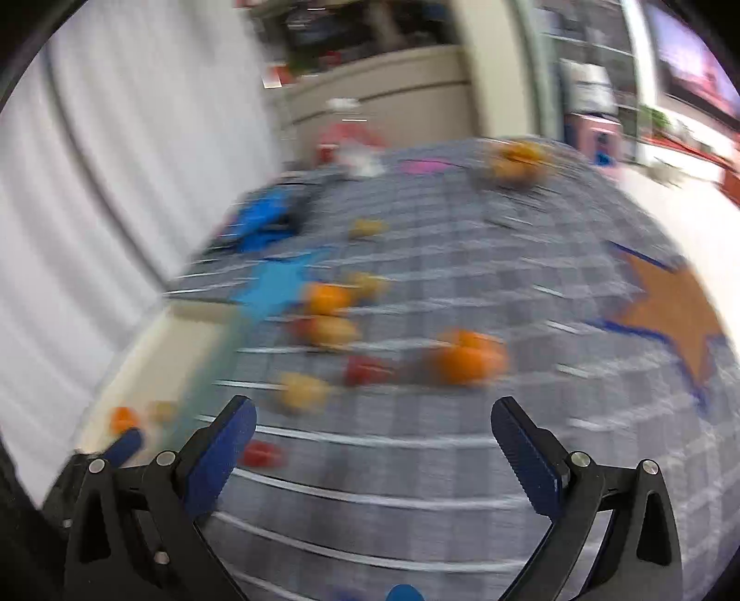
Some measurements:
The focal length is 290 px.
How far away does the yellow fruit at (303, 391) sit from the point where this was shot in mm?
Roughly 184 millimeters
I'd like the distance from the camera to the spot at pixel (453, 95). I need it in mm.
Roughly 1128 millimeters
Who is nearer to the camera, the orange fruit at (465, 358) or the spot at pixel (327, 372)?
The orange fruit at (465, 358)
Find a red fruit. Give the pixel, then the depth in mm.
(366, 370), 187 millimeters
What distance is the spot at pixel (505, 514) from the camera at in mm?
Roughly 113 millimeters
